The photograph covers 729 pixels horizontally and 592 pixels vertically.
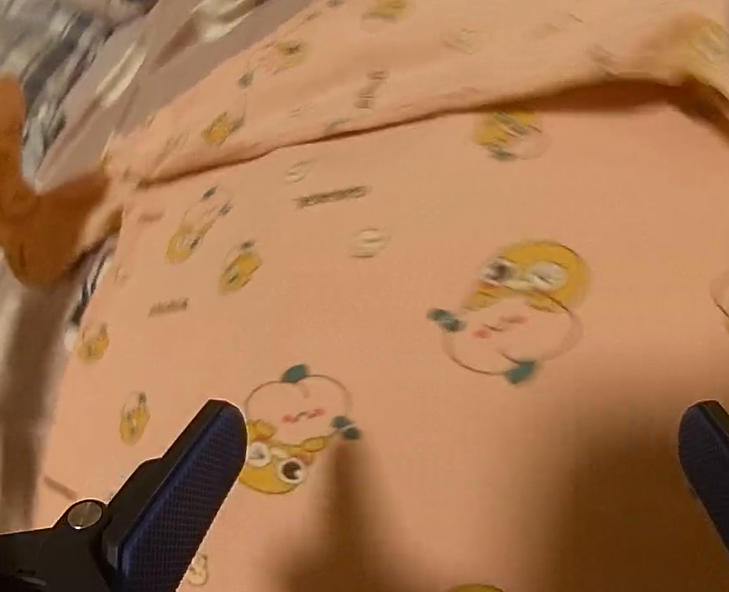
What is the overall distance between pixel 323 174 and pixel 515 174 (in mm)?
88

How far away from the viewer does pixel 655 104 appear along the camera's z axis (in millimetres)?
149

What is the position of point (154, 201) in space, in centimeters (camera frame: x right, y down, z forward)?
(-13.2, -5.5, 30.0)

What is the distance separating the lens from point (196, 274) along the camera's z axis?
239mm

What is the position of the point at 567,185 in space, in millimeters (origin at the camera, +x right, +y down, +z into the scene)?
(65, -36, 156)

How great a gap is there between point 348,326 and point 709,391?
0.11 m

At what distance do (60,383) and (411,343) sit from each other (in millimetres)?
247

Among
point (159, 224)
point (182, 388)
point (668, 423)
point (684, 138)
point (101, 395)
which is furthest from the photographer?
point (159, 224)

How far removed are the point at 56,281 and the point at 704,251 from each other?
41.3cm

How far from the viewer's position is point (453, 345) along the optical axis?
15.3cm

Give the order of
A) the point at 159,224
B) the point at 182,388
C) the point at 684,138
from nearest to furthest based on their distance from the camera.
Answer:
1. the point at 684,138
2. the point at 182,388
3. the point at 159,224

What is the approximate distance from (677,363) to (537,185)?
75 mm

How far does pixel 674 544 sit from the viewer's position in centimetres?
9.6

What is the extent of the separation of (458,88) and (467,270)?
0.293 ft

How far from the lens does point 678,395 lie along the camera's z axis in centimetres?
11.2

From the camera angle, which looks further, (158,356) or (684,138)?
(158,356)

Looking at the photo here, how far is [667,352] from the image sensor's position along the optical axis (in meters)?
0.12

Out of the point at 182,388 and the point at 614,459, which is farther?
the point at 182,388

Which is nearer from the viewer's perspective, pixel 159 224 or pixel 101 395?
pixel 101 395

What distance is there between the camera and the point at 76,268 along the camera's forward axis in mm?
344

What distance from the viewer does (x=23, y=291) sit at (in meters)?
0.39

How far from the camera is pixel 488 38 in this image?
0.696 ft

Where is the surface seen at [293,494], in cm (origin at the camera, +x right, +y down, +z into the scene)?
(-2.4, 6.3, 15.7)
